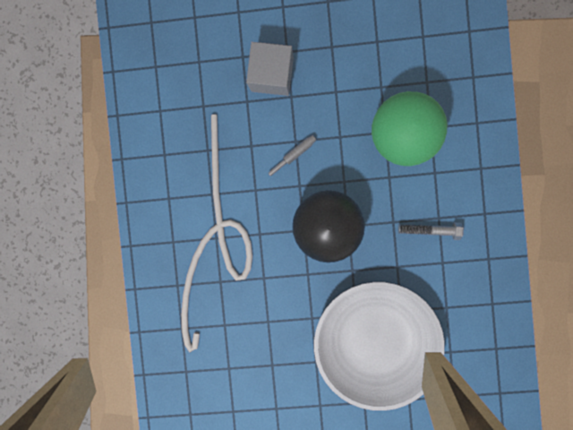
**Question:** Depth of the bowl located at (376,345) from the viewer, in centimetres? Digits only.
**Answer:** 39.9

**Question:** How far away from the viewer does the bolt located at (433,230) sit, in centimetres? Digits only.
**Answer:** 38.8

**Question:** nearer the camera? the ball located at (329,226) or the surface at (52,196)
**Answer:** ball located at (329,226)

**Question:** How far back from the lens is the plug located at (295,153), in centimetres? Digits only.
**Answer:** 39.4

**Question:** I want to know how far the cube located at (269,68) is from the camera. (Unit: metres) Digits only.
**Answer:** 0.370

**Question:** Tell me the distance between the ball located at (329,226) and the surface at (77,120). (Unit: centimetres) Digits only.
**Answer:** 86.4

